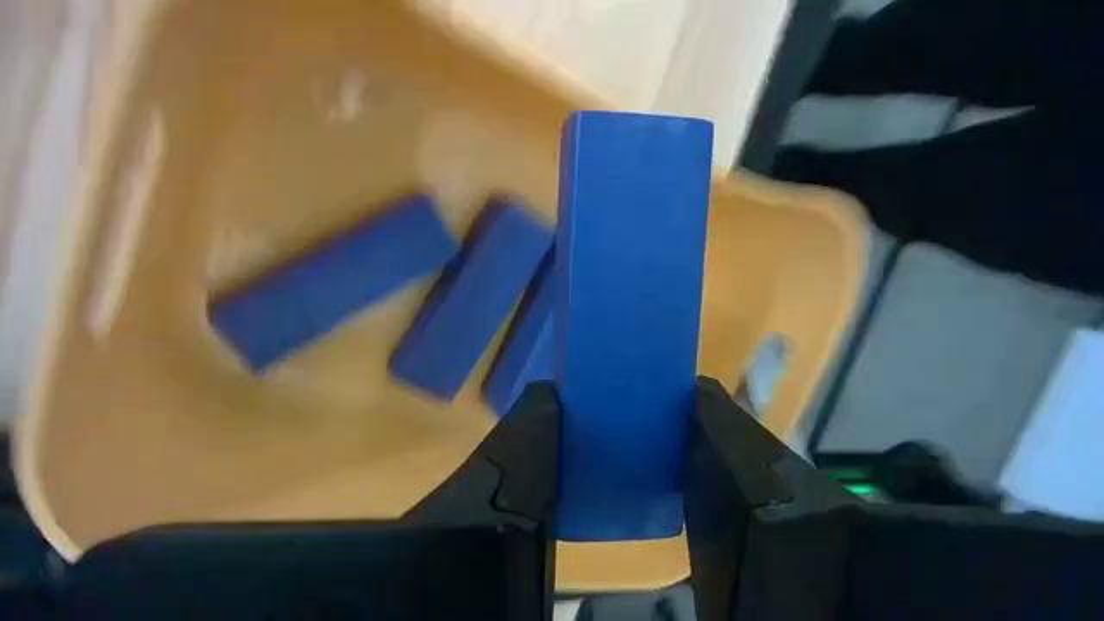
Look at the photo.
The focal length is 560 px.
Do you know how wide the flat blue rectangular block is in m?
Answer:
0.02 m
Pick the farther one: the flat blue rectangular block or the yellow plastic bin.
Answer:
the yellow plastic bin
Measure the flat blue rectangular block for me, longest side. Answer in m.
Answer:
0.07 m
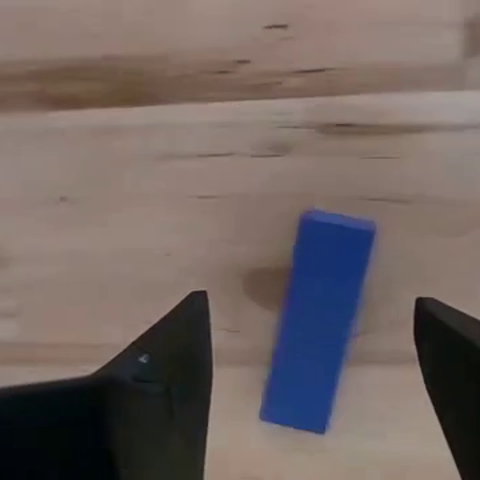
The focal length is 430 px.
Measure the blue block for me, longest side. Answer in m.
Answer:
0.08 m
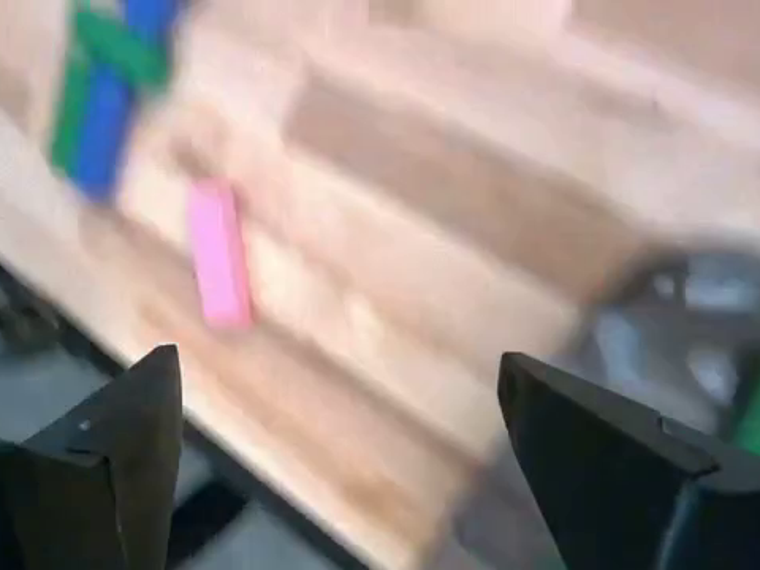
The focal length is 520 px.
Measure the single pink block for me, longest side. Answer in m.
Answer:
0.08 m
